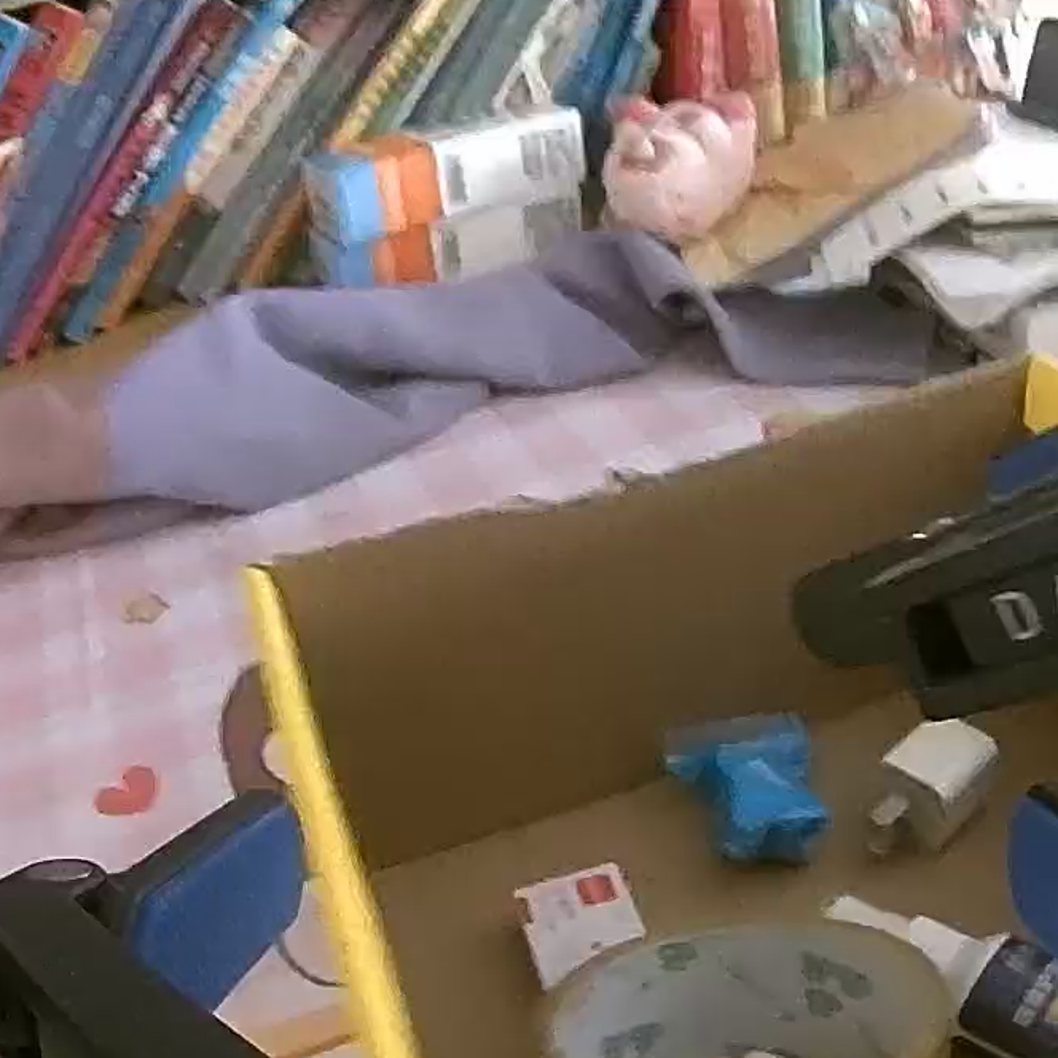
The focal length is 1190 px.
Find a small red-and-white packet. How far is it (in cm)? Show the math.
Location: (585, 915)
Edge pixels: (528, 943), (635, 907)
Size in pixels = √((635 − 528)² + (943 − 907)²) = 113 px
True size ≈ 3.1 cm
Distance = focal length × true size / size in pixels = 1190 × 3.1 / 113 = 32.6 cm
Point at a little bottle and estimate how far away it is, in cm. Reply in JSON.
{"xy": [1004, 983], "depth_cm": 26.6}
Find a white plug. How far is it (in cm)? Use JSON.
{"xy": [934, 776], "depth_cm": 33.3}
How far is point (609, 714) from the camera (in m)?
0.353
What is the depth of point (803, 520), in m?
0.344
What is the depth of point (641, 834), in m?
0.359
